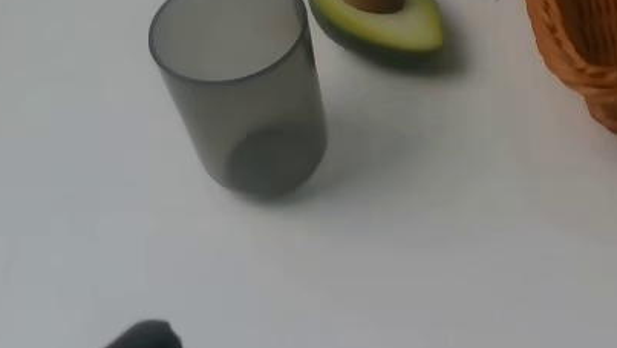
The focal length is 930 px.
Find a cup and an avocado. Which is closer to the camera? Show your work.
Cup: pixel (244, 83), depth ≈ 39.5 cm
Avocado: pixel (375, 6), depth ≈ 50.9 cm
Depths: 39.5 < 50.9
Closer: cup
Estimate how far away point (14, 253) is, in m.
0.455
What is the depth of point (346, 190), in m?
0.474
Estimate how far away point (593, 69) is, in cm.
43.5
